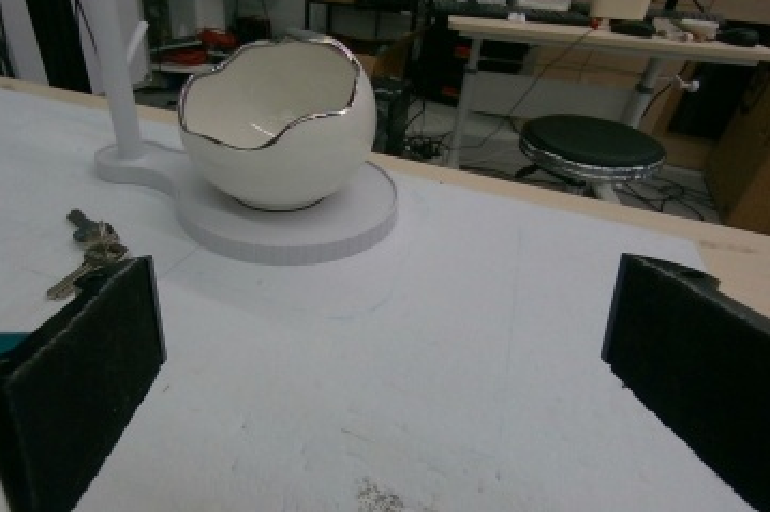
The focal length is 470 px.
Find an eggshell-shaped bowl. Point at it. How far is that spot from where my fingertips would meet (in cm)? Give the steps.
Where the fingertips would meet: pixel (368, 290), depth: about 11.2 cm
Eggshell-shaped bowl: pixel (277, 112), depth: about 36.4 cm
Forward = object depth - fingertip depth = 36.4 - 11.2 = 25.2 cm
Right of the fingertips: about -5.1 cm
Down from the fingertips: about -12.0 cm
Distance = sqrt(forward^2 + right^2 + down^2) = sqrt(25.2^2 + (-5.1)^2 + (-12.0)^2) = 28.4 cm
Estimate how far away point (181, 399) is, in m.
0.21
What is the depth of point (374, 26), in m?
2.70
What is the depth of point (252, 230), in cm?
30.4
